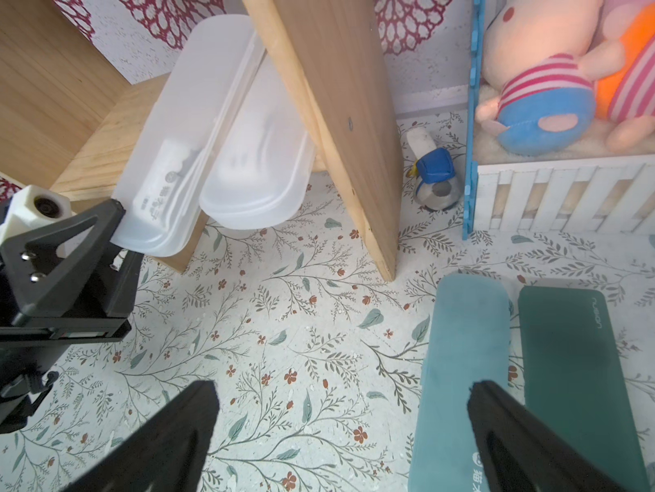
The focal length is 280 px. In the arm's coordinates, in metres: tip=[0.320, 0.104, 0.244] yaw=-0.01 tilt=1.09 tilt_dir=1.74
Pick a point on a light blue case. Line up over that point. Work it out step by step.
Light blue case: at (464, 332)
Where the gripper would land: (417, 427)
Error right in the image ≈ 0.062 m
Error up in the image ≈ 0.082 m
Image right, in the arm's axes = (cos(yaw), sin(yaw)) = (cos(-0.01), sin(-0.01)) = (1.000, -0.010)
Image up, in the arm's axes = (-sin(yaw), cos(yaw)) = (0.010, 1.000)
Move = error right × image right + error up × image up = 0.062 × (1.000, -0.010) + 0.082 × (0.010, 1.000) = (0.063, 0.081) m
Target = tip + move = (0.320, 0.104) + (0.063, 0.081) = (0.383, 0.185) m
Length of the move = √(0.063² + 0.081²) = 0.103 m
Lined up before the move (within 0.02 m)? 0.103 ≥ 0.02, so no
